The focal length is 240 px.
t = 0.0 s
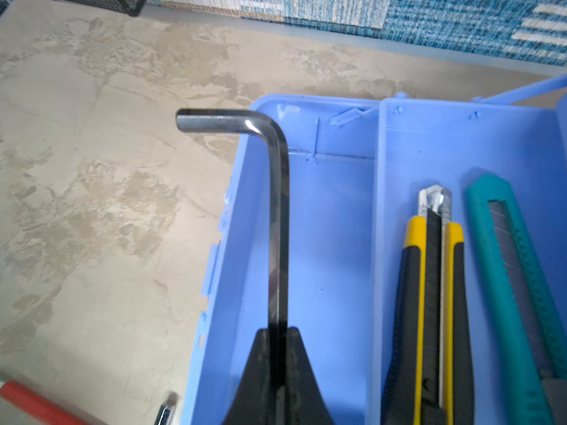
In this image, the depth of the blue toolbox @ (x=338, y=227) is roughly 9.1 inches.
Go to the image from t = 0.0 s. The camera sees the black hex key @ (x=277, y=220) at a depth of 3.7 inches.
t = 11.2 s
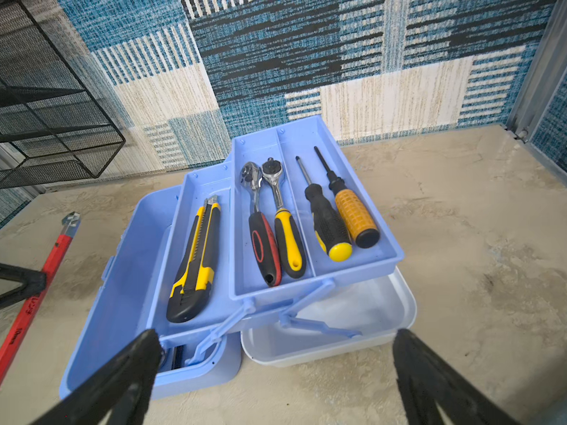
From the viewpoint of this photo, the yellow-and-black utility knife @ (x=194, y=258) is 9.8 inches away.
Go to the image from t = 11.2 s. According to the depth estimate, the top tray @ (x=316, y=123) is 13.0 inches from the camera.
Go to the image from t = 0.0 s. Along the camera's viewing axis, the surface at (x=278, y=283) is 3.6 inches out.
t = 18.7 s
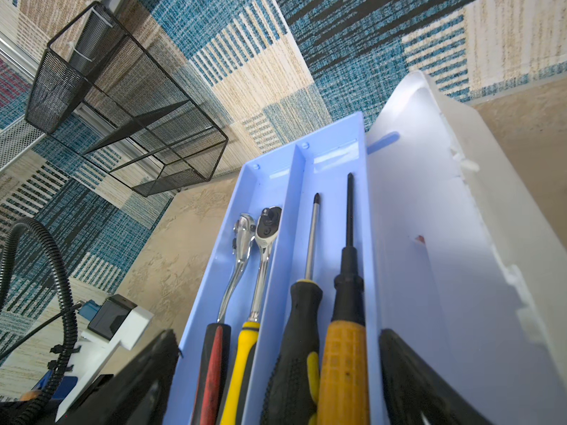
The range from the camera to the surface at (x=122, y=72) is 21.2 inches.
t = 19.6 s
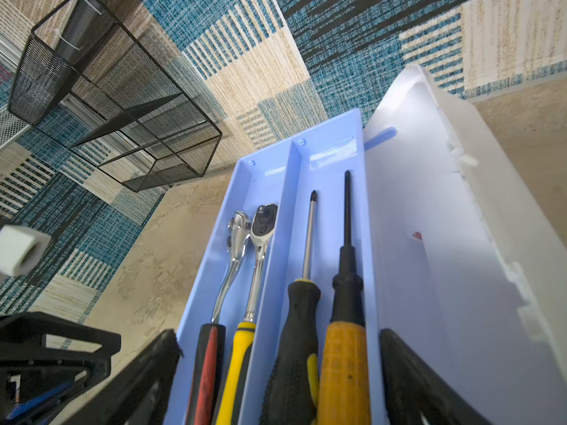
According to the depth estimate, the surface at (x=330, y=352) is 3.9 inches from the camera.
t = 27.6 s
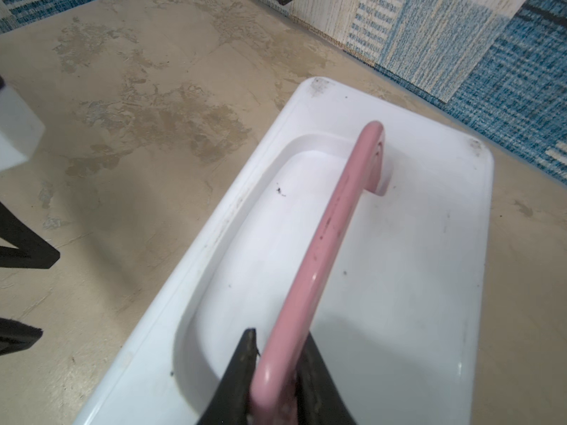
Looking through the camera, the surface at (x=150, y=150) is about 11.5 inches away.
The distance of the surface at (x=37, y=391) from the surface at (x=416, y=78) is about 22.5 inches.
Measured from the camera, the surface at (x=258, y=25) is 16.9 inches away.
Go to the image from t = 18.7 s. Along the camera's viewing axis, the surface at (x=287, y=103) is 18.8 inches out.
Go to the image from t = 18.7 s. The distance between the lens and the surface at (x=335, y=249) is 5.7 inches.
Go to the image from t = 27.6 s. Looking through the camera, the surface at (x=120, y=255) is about 9.3 inches away.
